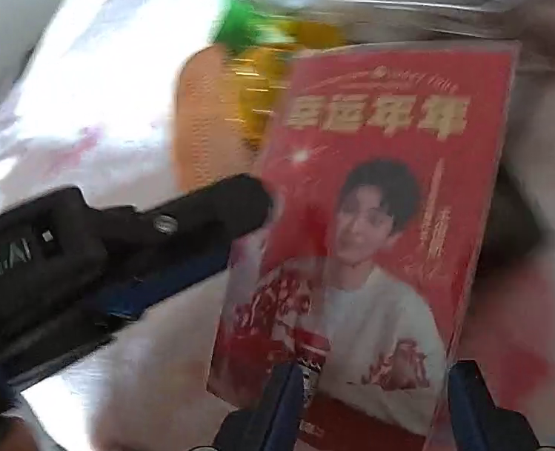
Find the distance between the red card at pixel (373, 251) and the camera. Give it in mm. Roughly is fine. approx. 124 millimetres
